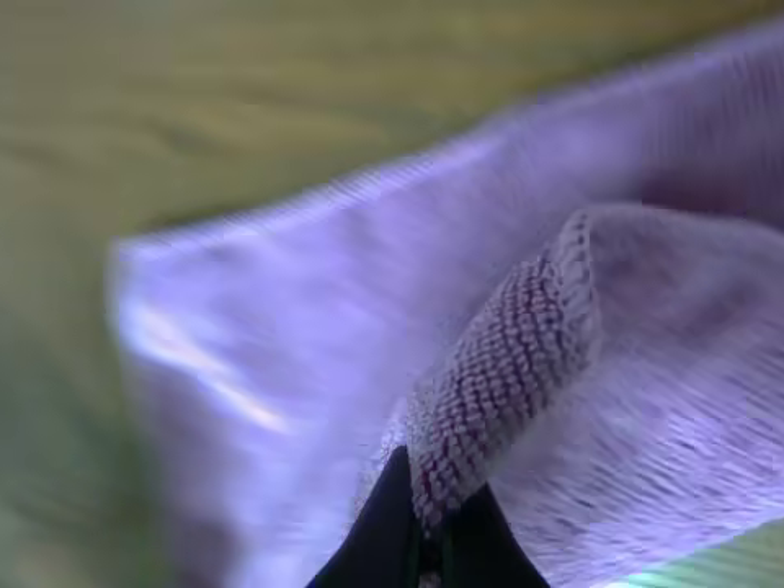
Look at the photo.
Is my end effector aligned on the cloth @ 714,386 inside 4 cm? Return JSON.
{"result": false}
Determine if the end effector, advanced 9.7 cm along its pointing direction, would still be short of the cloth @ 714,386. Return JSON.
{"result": false}
